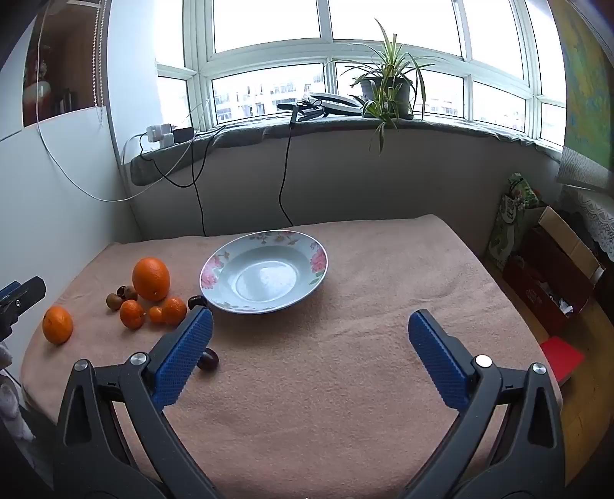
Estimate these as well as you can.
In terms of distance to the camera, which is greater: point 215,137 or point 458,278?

Point 215,137 is further away.

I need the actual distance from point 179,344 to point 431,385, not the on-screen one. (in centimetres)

roughly 21.5cm

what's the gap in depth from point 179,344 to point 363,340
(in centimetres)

It's 15.6cm deeper.

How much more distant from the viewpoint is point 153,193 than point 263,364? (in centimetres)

34.2cm behind.

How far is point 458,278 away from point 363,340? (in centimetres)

roughly 17.5cm

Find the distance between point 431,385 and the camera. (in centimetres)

Roughly 17.1cm.

